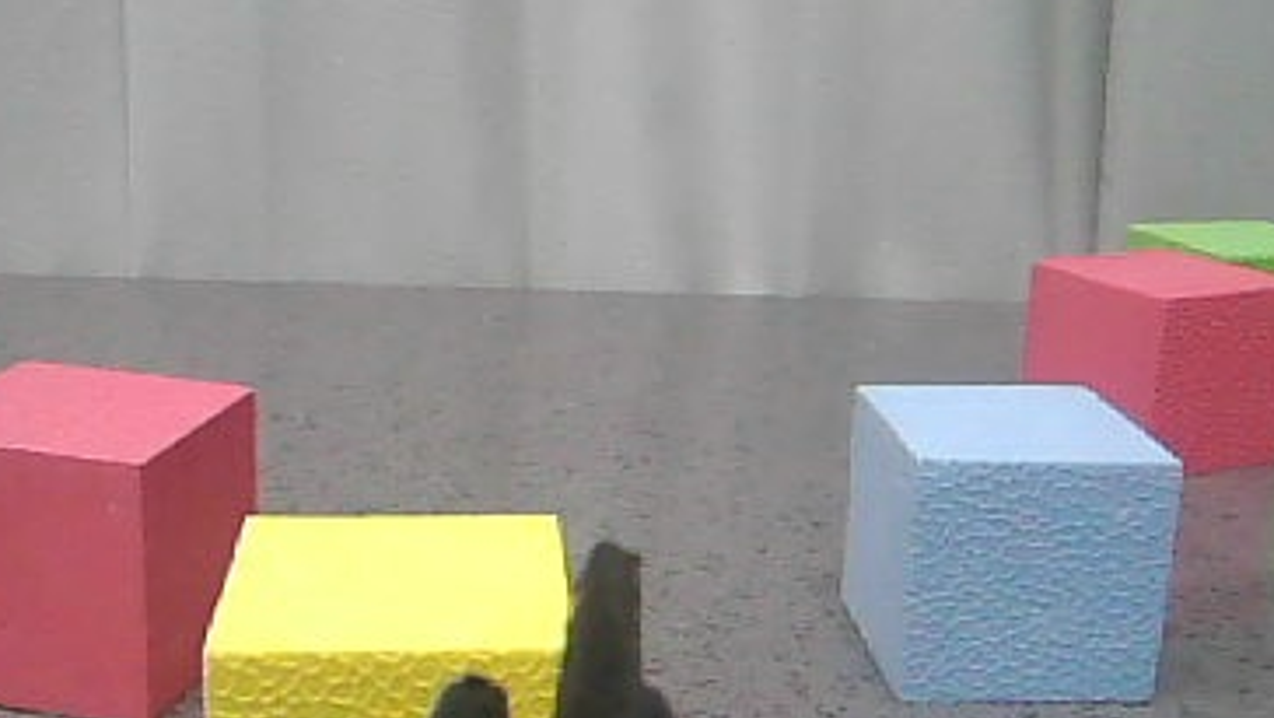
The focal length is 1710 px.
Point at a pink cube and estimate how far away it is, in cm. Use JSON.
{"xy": [71, 502], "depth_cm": 36.0}
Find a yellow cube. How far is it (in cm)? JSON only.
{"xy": [351, 618], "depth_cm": 28.2}
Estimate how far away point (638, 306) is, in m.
0.768
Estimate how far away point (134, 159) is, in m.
0.782
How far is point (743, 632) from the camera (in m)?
0.427
